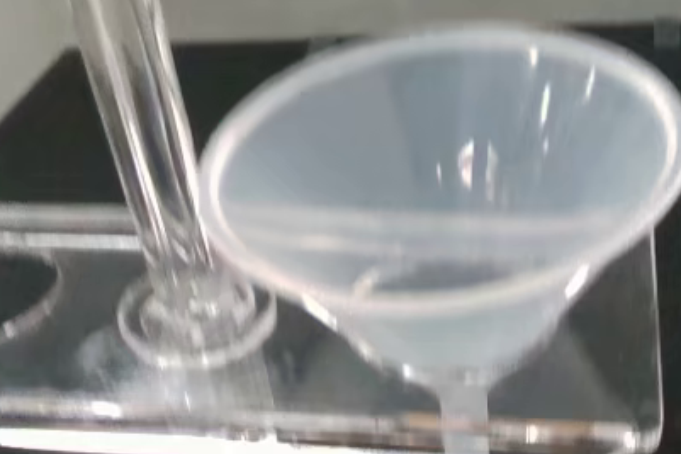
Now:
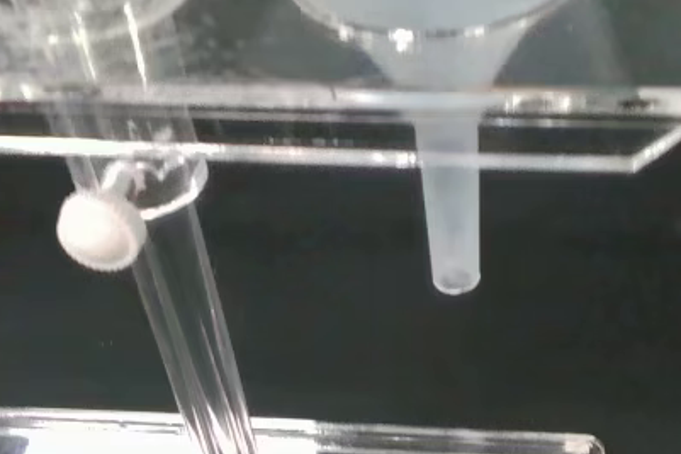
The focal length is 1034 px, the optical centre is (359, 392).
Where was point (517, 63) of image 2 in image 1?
[507, 398]
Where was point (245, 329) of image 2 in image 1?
out of view
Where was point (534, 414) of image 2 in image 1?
out of view
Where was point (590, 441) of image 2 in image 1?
out of view
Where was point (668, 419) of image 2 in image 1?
out of view
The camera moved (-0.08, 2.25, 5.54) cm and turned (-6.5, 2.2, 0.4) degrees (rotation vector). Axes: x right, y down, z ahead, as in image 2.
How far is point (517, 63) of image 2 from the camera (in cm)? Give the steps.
In image 1: (507, 398)
Lens distortion: small
With the camera's turn undone = (507, 398) rotated by (6.5, -2.2, -0.4) degrees = (467, 280)
Parallax in y = 280 - 63 = 217 px
Pixels from centre = 280 - 392 = -112 px
Depth = (focal length * move down - pixels from centre * move ahead) / parallax = (1034 * 2.25 - (-112) * 5.54) / 217 = (2326.5 - (-620.48)) / 217 = 2946.98 / 217 = 13.6 cm
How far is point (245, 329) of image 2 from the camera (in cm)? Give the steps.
In image 1: out of view, so can't triangulate
Estimated depth: about 36.5 cm
